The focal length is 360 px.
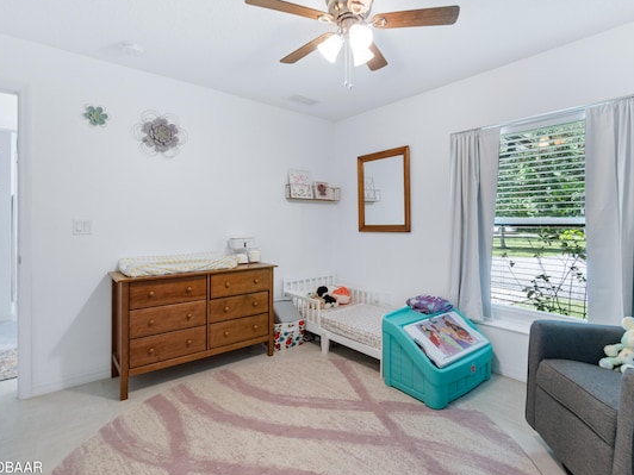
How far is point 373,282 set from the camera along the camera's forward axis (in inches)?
148

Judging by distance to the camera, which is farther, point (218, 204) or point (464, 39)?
point (218, 204)

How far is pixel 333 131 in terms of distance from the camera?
167 inches

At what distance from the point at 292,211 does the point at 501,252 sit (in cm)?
207

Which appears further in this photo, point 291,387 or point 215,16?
point 291,387

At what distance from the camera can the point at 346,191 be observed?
13.4ft

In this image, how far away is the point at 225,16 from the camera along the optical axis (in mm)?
2148

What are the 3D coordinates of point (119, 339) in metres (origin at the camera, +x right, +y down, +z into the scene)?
(-1.34, 0.70, 2.49)

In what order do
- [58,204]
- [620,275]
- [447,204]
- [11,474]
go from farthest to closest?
[447,204], [58,204], [620,275], [11,474]

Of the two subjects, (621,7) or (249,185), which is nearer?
(621,7)

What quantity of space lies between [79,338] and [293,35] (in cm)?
265

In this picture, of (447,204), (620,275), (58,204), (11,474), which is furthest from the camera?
(447,204)

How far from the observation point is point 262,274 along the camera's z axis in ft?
10.3

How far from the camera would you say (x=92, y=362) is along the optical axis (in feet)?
9.04

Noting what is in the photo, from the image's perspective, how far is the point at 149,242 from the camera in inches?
117

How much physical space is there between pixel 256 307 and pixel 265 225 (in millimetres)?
922

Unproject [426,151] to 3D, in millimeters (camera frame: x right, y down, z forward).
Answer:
(1003, -786, 3241)

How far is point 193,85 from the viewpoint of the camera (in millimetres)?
3173

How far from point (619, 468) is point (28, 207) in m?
3.52

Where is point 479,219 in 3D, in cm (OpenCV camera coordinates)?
(131, -14, 283)

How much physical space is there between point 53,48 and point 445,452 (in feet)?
11.8

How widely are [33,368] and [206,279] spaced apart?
1271 mm

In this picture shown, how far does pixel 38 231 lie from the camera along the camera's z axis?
2530mm
